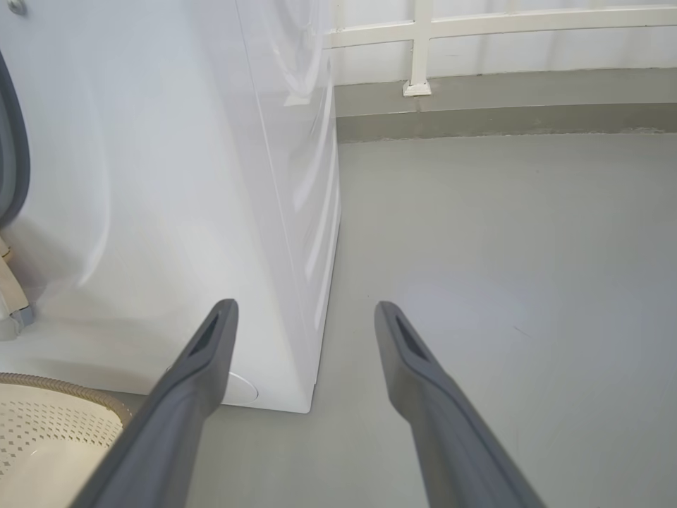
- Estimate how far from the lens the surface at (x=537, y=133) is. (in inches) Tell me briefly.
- Measured from the camera, the surface at (x=537, y=133) is 33.1 in away.
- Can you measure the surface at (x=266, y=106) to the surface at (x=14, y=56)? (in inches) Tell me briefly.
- The distance from the surface at (x=266, y=106) to the surface at (x=14, y=56) is 5.3 in.
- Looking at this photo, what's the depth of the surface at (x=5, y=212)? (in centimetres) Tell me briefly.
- The range from the camera to the surface at (x=5, y=212) is 22.8 cm.
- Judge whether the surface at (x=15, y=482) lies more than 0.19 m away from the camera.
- yes
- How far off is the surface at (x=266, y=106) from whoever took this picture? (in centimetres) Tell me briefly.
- The surface at (x=266, y=106) lies at roughly 19.8 cm from the camera.
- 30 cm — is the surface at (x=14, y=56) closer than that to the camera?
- yes
